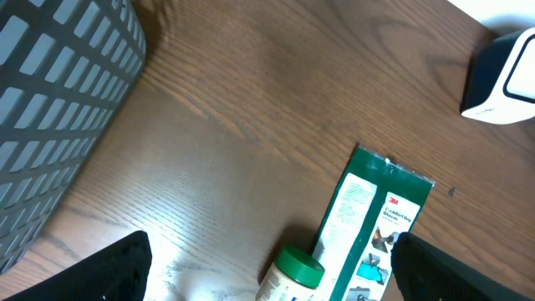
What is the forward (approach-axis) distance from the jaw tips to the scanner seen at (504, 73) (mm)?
approx. 307 millimetres
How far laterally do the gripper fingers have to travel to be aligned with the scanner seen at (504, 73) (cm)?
right: 32.2 centimetres
